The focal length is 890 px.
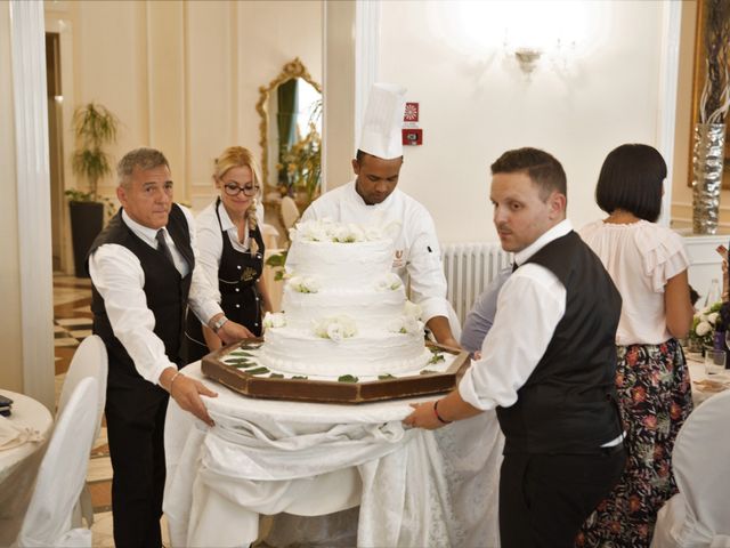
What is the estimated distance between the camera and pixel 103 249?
305 centimetres

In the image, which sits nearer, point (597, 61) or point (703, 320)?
point (703, 320)

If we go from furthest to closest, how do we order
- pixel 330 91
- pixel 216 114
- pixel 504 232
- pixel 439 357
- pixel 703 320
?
pixel 216 114
pixel 330 91
pixel 703 320
pixel 439 357
pixel 504 232

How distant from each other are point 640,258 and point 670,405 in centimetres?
54

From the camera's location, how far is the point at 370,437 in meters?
2.67

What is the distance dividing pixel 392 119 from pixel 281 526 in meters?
1.73

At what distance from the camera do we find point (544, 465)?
2320 millimetres

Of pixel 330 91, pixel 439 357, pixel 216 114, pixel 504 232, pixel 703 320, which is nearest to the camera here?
pixel 504 232

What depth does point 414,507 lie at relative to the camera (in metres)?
2.81

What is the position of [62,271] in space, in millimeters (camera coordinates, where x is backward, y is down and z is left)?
(-11578, -37, 3955)

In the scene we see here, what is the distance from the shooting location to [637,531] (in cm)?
318

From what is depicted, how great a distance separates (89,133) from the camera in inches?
425

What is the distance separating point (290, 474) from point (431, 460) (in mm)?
491

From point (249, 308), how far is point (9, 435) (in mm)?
1717

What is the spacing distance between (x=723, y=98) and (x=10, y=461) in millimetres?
4993

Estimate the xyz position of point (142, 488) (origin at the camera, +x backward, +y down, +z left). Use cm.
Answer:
(-326, 79, 82)

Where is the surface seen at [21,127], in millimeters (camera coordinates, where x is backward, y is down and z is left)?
(-4328, -716, 1679)

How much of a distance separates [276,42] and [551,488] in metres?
9.59

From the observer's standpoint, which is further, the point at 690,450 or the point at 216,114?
the point at 216,114

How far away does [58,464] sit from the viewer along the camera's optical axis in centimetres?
238

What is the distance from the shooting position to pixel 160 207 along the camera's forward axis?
3129 mm

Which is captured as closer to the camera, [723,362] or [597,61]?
[723,362]

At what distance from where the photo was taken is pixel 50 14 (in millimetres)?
10766
